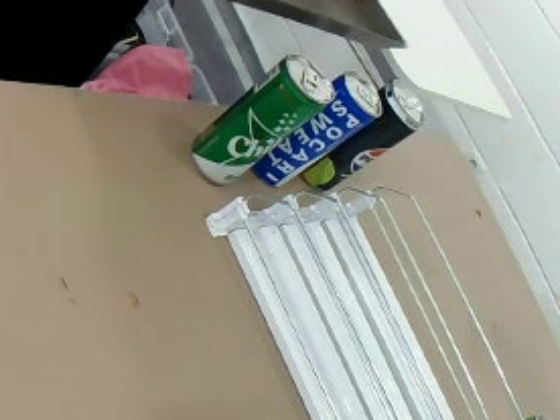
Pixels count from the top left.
In camera coordinates, the point at 471,3 has a depth of 2.075 m.
From the lens, the point at 254,201 is about 0.685 m away.
From the viewpoint of this photo, the point at 516,124 is 2.005 m away.
Of the point at 147,143 and the point at 122,392, the one sitting further away is the point at 147,143.
The point at 134,410 is at a depth of 0.460 m.
